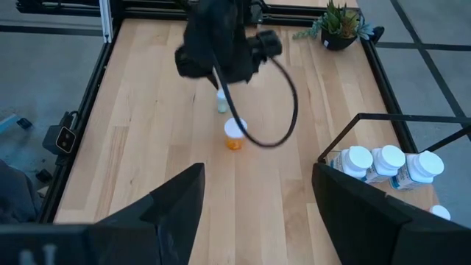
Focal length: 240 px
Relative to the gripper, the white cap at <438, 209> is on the right.
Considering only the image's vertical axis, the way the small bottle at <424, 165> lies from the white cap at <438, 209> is up.
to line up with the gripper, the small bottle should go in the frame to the left.
